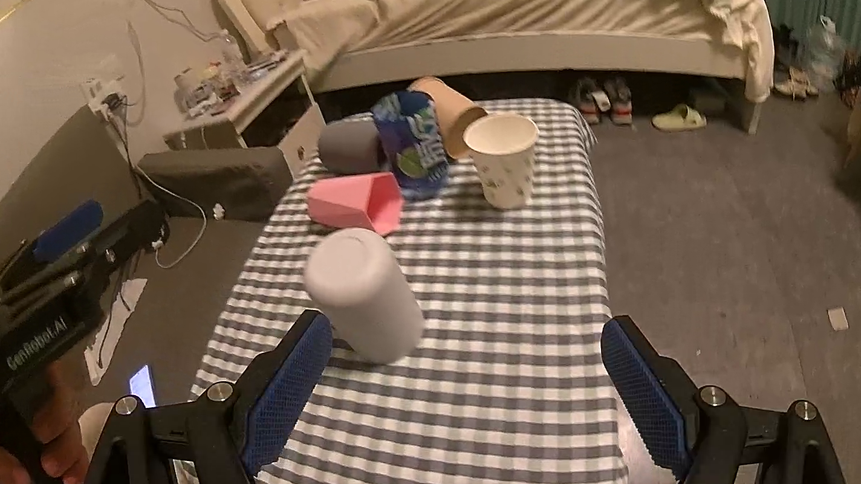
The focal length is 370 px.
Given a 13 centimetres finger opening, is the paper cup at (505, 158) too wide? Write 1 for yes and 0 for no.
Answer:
0
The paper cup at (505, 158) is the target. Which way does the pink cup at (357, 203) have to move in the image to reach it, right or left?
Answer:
right
